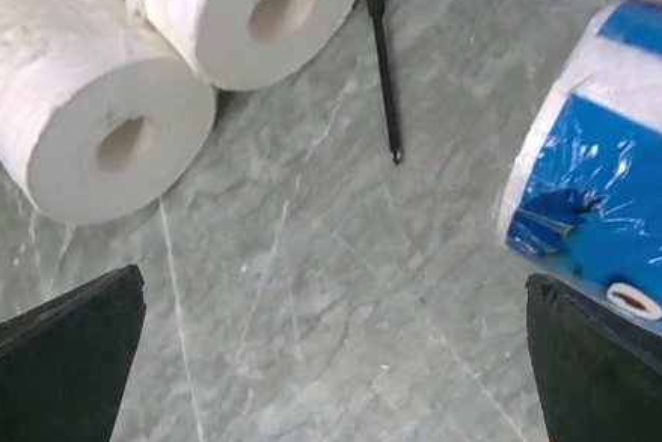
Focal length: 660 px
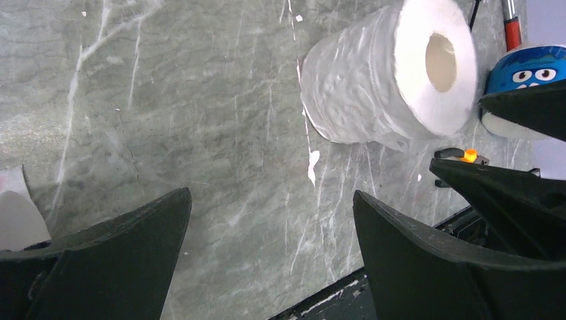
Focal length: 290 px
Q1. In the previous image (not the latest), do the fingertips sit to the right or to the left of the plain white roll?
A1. right

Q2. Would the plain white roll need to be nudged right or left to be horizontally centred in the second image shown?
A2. left

